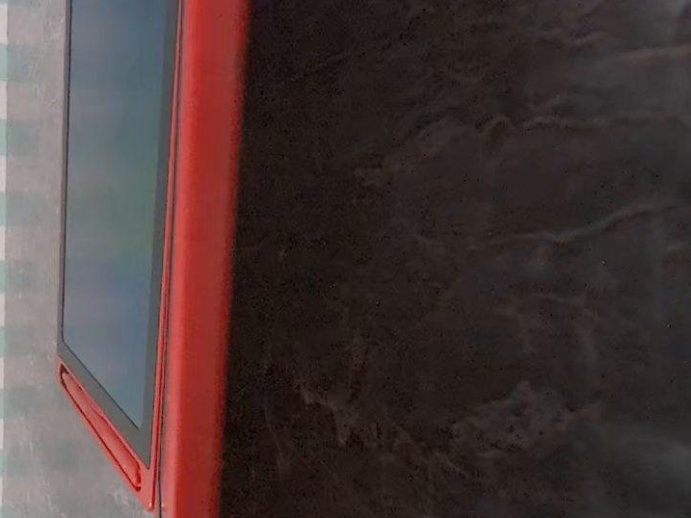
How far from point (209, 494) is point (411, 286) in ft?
0.209

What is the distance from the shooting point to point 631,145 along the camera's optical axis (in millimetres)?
91

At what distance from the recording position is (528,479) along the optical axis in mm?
98

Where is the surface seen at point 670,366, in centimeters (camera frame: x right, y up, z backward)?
(3.6, -1.2, -8.6)

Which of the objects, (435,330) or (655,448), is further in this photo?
(435,330)

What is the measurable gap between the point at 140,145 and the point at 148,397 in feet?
0.268

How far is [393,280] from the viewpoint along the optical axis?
4.77 inches

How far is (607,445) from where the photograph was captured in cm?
9.1

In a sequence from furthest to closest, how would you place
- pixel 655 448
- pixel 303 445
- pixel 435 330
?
pixel 303 445, pixel 435 330, pixel 655 448

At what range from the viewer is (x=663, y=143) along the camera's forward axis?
0.289 ft

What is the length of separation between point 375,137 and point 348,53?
1.8 centimetres

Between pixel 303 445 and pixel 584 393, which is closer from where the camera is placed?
pixel 584 393

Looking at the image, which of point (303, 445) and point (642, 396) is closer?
point (642, 396)

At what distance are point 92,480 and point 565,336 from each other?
0.246 metres

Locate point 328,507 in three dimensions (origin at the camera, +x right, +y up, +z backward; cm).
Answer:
(-0.4, -4.8, -13.4)

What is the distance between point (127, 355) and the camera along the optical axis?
229 mm

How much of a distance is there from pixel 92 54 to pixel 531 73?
8.73 inches

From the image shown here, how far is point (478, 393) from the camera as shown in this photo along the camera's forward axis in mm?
106

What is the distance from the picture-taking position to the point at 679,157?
8.7 cm

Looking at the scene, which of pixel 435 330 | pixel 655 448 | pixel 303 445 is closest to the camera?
pixel 655 448

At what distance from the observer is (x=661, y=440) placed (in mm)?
86

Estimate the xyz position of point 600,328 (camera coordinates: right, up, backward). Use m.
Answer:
(0.031, -0.009, -0.092)

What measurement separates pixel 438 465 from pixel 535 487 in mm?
18
